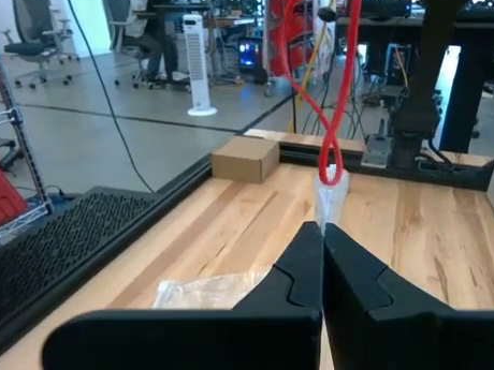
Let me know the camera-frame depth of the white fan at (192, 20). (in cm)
Roughly 319.5 cm
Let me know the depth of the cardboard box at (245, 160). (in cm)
Roughly 66.0 cm
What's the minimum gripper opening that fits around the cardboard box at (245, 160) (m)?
Roughly 0.138 m
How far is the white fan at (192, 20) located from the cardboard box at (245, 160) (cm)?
Roughly 302.0 cm
